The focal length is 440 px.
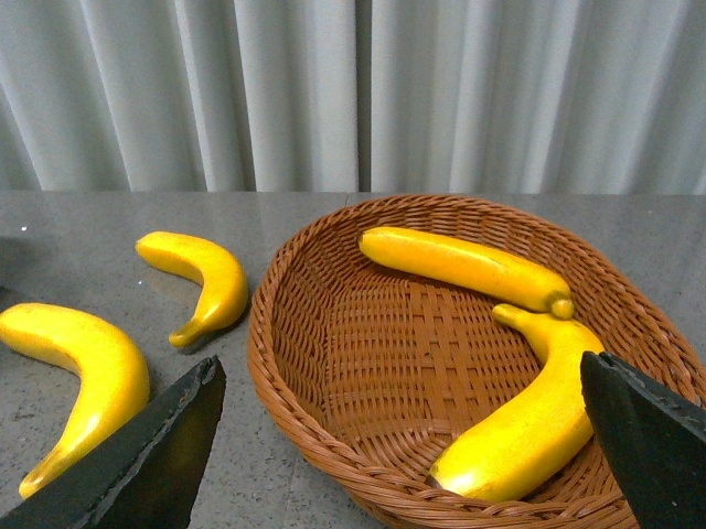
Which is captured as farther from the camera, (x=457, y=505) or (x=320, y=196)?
(x=320, y=196)

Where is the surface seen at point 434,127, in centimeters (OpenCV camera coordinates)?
(11.7, -20.8, 64.0)

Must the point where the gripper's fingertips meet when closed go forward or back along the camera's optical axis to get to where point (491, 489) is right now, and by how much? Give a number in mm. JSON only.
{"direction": "forward", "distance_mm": 93}

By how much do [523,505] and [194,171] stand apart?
2.209 ft

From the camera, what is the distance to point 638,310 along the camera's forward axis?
0.28 meters

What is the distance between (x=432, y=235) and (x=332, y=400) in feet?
0.61

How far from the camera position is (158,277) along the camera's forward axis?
445 millimetres

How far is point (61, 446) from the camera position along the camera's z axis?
22.9 cm

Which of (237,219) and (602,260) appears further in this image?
(237,219)

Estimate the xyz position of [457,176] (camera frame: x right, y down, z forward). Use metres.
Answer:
(0.155, -0.139, 0.657)

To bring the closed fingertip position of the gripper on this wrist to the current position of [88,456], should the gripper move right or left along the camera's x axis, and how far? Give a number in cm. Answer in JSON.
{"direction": "left", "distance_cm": 4.9}

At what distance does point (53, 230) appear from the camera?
1.804 ft

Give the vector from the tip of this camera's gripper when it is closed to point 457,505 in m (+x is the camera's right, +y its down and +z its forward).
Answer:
(0.032, 0.068, 0.067)

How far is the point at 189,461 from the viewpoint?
0.270ft

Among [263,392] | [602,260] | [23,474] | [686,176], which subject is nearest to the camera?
[263,392]

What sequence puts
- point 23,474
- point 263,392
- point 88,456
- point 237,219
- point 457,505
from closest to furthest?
point 88,456
point 457,505
point 263,392
point 23,474
point 237,219

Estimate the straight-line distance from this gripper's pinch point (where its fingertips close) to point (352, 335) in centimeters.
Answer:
24.3

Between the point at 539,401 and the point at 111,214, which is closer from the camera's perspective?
the point at 539,401

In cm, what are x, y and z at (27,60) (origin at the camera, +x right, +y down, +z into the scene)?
(-44.5, -28.6, 59.3)

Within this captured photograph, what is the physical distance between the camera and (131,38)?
582 millimetres

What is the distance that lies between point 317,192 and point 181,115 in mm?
236

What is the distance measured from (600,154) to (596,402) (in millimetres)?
656

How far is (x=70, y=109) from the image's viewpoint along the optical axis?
0.64 metres

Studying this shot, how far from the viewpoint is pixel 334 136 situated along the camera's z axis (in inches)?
24.89

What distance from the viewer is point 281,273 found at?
32.2 cm

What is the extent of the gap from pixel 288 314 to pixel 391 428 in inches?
4.09

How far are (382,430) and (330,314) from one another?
0.398ft
